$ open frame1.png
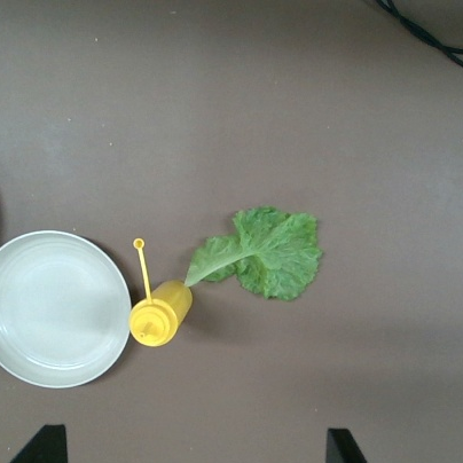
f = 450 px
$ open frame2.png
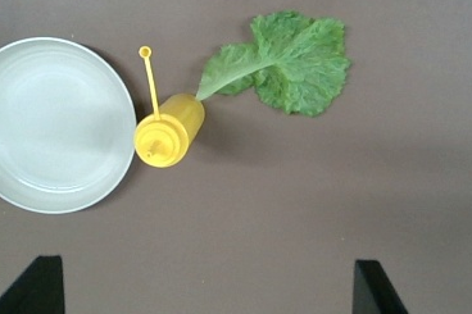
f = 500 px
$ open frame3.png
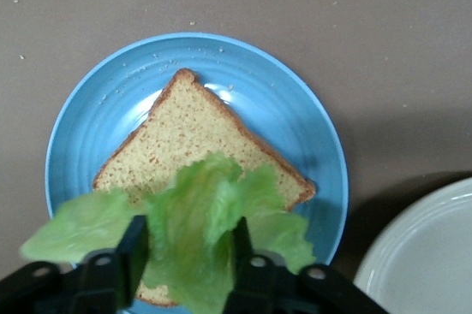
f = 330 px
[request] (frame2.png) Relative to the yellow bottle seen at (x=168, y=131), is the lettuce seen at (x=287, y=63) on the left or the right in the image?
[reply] Right.
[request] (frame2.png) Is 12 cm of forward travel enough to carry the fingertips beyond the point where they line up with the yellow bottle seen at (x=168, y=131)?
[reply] No.
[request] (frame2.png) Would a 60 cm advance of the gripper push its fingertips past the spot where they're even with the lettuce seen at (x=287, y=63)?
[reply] Yes.
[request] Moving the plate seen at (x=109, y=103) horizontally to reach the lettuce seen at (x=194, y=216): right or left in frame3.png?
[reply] Right.
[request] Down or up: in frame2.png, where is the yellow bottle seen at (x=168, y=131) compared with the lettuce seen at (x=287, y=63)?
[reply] Down.
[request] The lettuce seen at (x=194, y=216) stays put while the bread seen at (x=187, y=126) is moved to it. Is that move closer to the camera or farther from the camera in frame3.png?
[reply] Closer.
